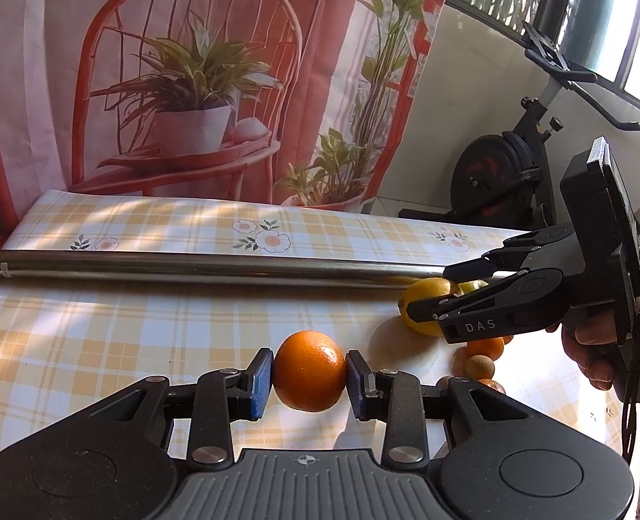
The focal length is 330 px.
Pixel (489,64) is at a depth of 118 cm.
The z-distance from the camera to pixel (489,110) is 131 cm.
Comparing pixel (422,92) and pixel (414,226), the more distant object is pixel (422,92).
